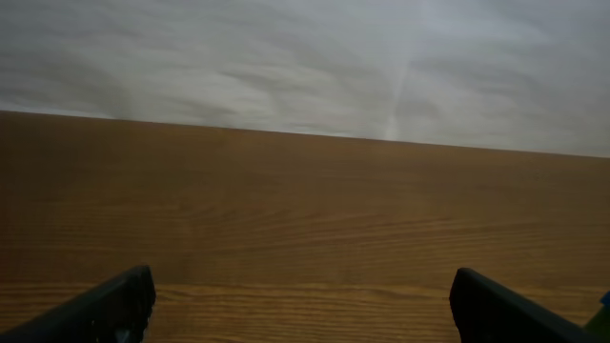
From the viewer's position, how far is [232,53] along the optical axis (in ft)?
1.836

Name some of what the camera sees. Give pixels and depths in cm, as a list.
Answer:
- pale grey backdrop (285,57): 56.8 cm

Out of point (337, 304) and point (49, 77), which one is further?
point (49, 77)

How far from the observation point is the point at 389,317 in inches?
11.46

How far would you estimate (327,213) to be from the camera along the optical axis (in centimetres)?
41.8

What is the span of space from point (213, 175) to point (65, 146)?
25.1 cm

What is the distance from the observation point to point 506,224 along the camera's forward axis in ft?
1.468

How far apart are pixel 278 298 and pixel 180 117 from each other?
17.64 inches

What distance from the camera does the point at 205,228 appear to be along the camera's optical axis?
367 mm

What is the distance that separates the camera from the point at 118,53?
1.788 ft

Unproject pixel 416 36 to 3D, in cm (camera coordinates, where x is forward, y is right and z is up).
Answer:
(56.4, 21.6, 25.0)

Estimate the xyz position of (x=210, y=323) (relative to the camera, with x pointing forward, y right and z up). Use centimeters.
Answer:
(26.6, -7.8, -13.1)

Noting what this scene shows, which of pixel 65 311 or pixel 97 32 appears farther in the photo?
pixel 97 32

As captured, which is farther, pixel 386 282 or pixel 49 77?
pixel 49 77

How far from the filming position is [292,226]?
38.8 centimetres

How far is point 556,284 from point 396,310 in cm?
21.0

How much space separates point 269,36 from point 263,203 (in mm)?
311

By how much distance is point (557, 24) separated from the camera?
0.567 meters
